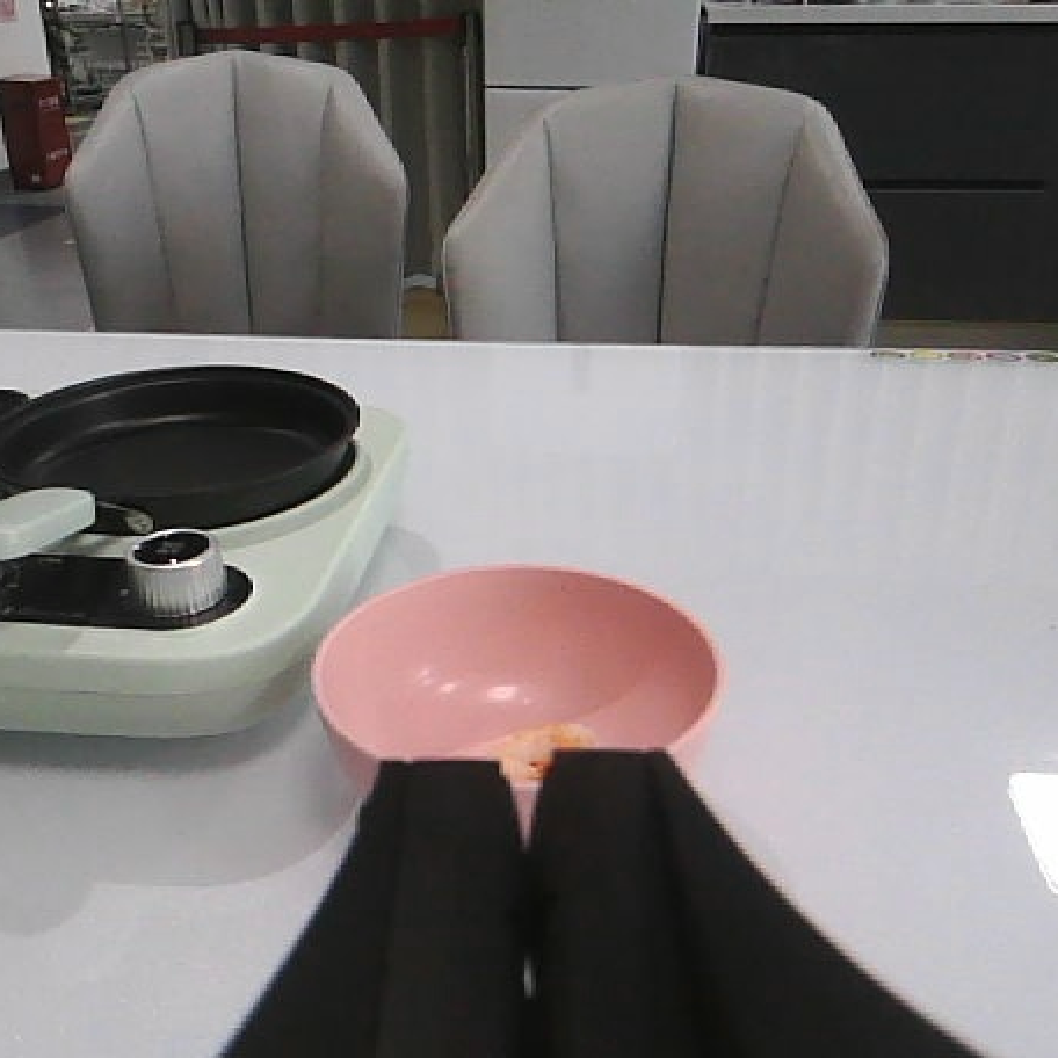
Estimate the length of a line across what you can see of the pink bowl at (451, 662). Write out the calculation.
Real size ≈ 13.1 cm
Edges: (314, 681), (717, 658)
Apparent size = sqrt((717 - 314)^2 + (681 - 658)^2) = 404 px
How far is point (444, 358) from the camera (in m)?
0.867
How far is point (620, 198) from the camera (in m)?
1.311
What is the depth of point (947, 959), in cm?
33.3
